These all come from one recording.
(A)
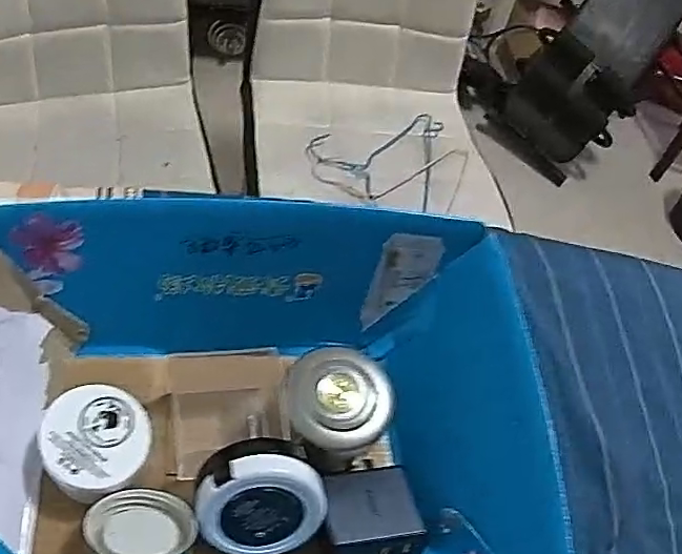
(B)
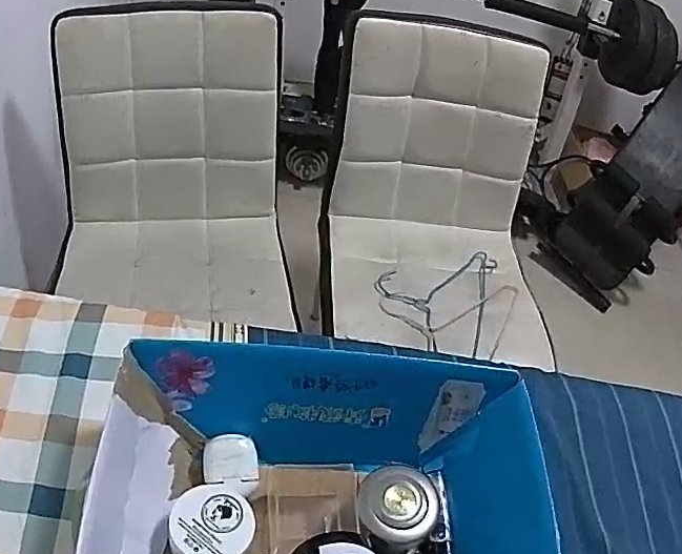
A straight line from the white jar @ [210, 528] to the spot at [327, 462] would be 5.3 inches long.
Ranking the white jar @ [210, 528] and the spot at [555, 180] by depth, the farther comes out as the spot at [555, 180].
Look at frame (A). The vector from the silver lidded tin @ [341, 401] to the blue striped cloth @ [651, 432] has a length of 12.0 inches.
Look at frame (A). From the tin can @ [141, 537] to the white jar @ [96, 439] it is 2.6 inches.
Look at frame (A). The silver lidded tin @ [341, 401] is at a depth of 15.0 inches.
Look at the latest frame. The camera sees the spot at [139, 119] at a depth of 43.6 inches.
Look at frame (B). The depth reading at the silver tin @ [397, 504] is 19.0 inches.
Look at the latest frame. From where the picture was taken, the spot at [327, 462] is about 22.0 inches away.
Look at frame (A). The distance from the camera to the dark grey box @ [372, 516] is 14.1 inches.
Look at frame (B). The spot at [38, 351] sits 23.3 inches from the camera.
